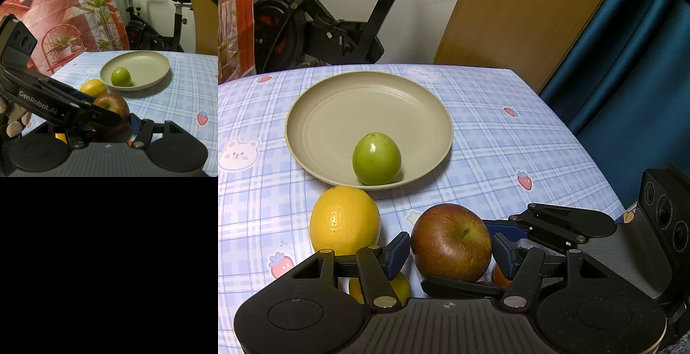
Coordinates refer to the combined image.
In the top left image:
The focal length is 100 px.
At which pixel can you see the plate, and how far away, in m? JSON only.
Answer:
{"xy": [153, 57], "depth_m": 0.279}

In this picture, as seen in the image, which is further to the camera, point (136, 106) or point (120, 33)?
point (120, 33)

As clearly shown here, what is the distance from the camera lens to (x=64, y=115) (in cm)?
7.2

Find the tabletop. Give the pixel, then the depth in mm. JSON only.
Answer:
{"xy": [183, 95], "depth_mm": 161}

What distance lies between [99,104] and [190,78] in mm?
219

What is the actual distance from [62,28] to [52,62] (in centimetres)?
33.7

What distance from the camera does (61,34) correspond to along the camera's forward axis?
770mm

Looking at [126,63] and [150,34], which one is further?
[150,34]

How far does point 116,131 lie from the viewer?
4.76 inches

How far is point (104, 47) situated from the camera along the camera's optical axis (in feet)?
3.361

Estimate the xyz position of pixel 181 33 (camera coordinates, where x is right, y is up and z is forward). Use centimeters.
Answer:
(76.8, 59.0, 72.9)

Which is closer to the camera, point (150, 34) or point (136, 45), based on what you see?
point (150, 34)

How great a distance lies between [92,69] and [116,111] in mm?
286

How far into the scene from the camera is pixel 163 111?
0.511 ft

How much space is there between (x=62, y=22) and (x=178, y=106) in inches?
39.94

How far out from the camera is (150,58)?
288 mm

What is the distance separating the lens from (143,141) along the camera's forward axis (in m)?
0.060

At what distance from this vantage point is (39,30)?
64.1 centimetres

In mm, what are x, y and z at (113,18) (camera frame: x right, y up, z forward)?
(56, 763, 895)
